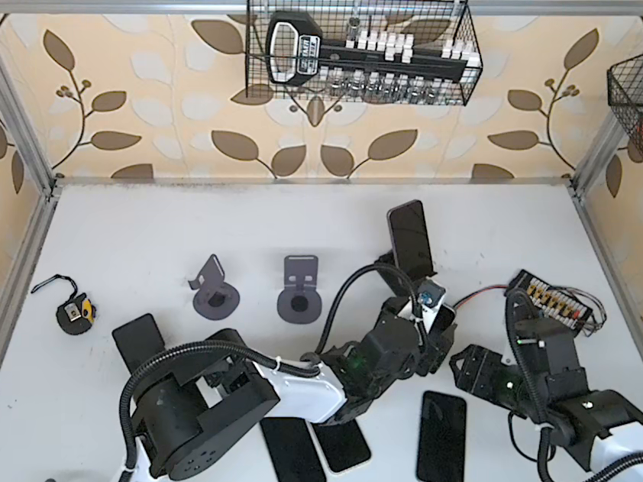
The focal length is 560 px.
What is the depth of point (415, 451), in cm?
86.0
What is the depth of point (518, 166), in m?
1.236
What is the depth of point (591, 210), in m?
1.239
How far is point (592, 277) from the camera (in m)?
1.076
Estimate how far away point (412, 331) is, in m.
0.723
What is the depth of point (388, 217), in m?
0.957
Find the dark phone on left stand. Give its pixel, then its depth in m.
(289, 439), 0.867 m
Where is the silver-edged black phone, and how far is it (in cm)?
(344, 445), 85.5 cm
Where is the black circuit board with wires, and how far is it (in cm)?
(576, 305), 101.2 cm
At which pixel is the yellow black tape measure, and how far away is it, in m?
(82, 312), 0.988 m
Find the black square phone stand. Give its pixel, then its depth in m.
(139, 339), 0.881 m
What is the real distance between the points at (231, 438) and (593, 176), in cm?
105.3
